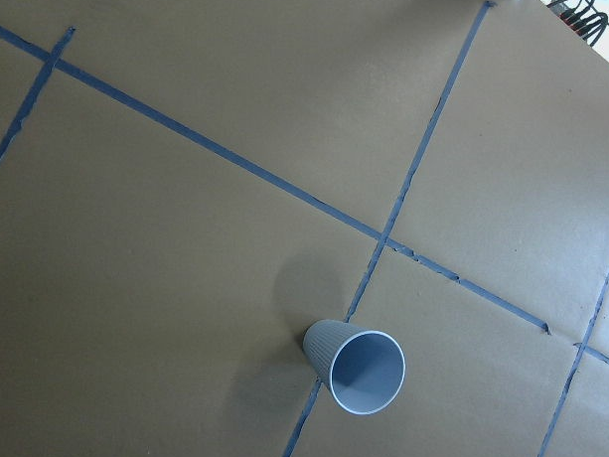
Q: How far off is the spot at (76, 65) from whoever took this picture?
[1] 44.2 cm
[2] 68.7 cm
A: [1]
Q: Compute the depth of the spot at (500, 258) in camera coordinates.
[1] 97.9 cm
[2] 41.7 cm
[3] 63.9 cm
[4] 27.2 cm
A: [3]
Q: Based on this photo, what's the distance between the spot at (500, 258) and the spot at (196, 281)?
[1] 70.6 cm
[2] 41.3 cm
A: [2]
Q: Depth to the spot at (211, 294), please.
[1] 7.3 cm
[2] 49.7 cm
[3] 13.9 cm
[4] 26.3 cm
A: [2]
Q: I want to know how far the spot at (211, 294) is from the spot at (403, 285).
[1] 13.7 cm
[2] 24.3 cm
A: [2]
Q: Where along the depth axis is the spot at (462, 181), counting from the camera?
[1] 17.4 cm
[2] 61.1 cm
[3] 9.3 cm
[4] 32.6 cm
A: [2]
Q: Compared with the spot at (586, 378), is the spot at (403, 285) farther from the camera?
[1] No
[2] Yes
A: [1]
